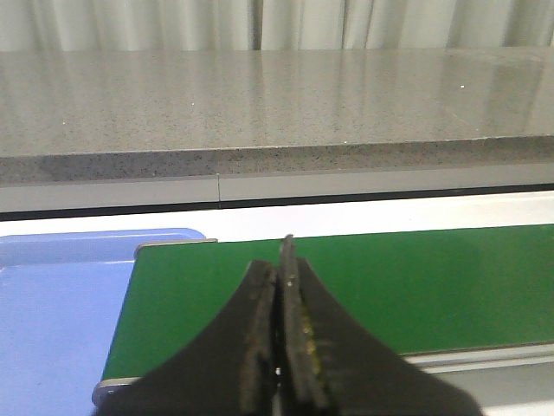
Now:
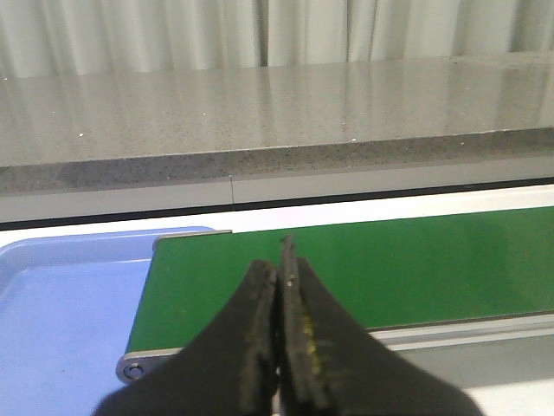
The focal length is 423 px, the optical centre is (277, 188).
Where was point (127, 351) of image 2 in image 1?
[104, 377]
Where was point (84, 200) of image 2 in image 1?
[65, 194]
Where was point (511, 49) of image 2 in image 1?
[506, 43]
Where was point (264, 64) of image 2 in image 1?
[257, 47]
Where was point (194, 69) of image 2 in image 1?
[184, 50]
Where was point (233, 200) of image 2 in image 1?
[219, 198]
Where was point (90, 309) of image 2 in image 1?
[69, 315]
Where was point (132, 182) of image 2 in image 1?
[116, 177]
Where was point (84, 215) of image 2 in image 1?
[65, 209]
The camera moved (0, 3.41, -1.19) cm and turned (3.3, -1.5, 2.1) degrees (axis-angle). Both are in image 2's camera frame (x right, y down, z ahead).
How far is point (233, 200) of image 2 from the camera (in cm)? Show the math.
Match in image 1: (219, 198)
Lens distortion: small
Corrected for the turn = (219, 198) rotated by (-3.3, 1.5, -2.1) degrees = (231, 224)
Disparity in y = 224 − 200 = 24 px
Pixels from centre = 224 − 188 = 36 px
Depth = (focal length × move down − pixels from centre × move ahead) / disparity = (423 × 3.41 − 36 × (-1.19)) / 24 = (1442.43 − (-42.84)) / 24 = 1485.27 / 24 = 61.9 cm
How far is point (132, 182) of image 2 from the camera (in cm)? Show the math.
Match in image 1: (116, 177)
Lens distortion: small
Corrected for the turn = (116, 177) rotated by (-3.3, 1.5, -2.1) degrees = (129, 207)
Disparity in y = 207 − 182 = 25 px
Pixels from centre = 207 − 188 = 19 px
Depth = (focal length × move down − pixels from centre × move ahead) / disparity = (423 × 3.41 − 19 × (-1.19)) / 25 = (1442.43 − (-22.61)) / 25 = 1465.04 / 25 = 58.6 cm
